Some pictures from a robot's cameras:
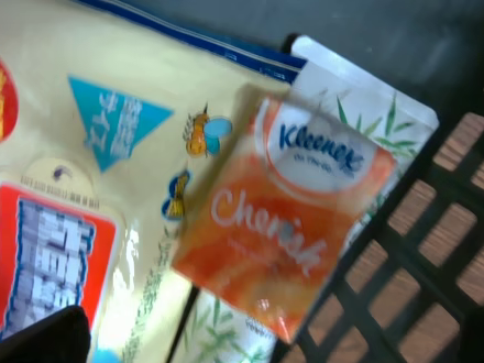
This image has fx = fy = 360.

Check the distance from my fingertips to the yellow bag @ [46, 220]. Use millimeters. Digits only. 88
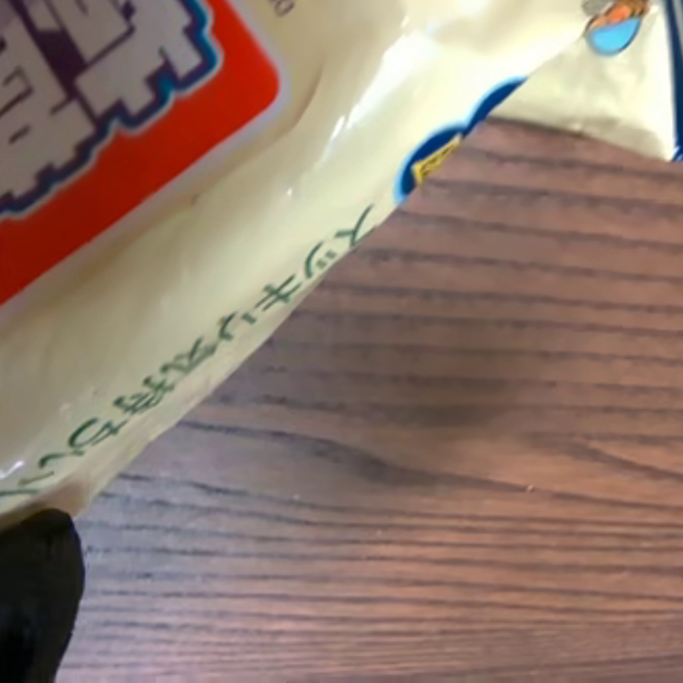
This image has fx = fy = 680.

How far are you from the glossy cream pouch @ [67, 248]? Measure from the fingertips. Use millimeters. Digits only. 60
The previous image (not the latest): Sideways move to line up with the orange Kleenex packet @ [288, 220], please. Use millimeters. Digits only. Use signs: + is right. +8
